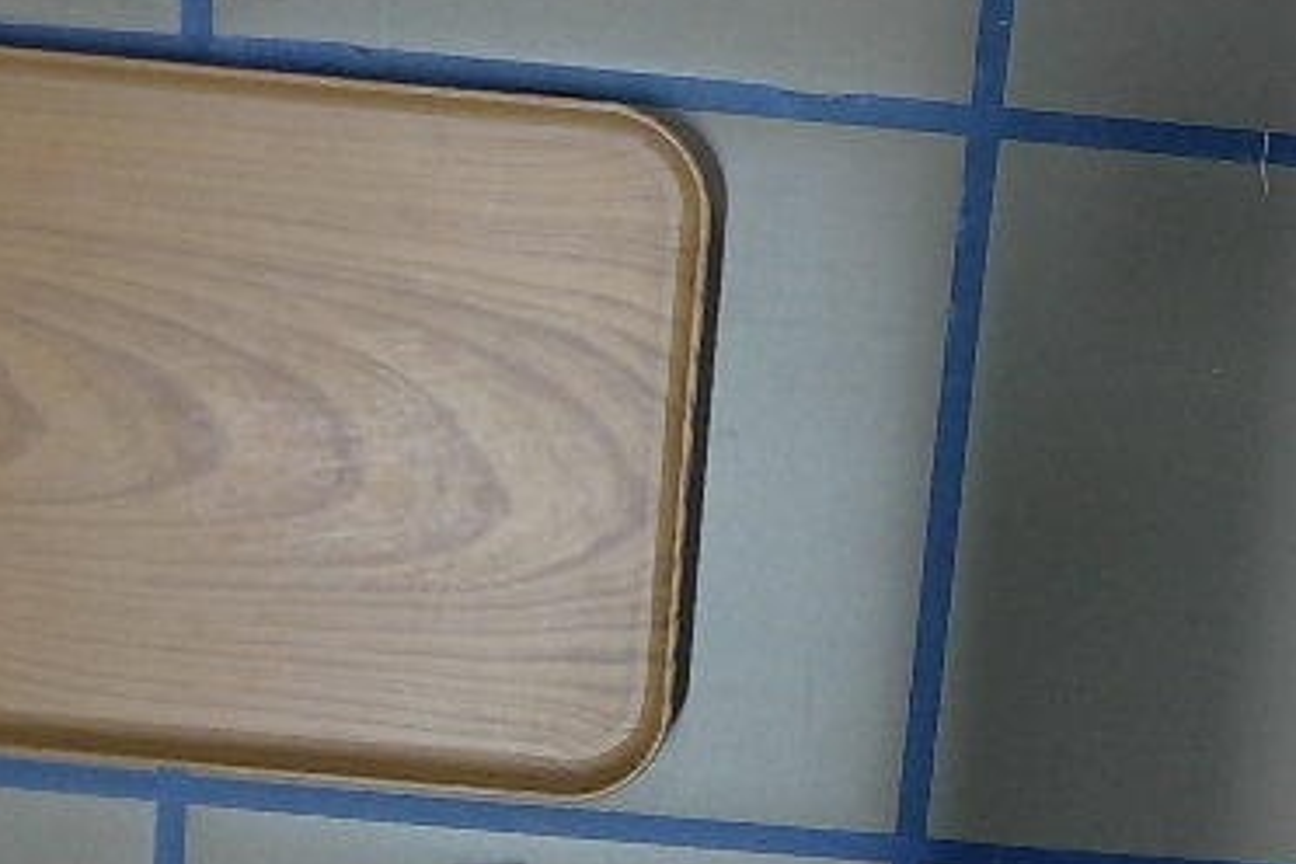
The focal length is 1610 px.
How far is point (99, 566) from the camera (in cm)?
51.3
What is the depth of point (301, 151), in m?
0.495
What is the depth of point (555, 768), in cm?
52.3
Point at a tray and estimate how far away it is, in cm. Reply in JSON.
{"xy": [221, 405], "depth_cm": 50.6}
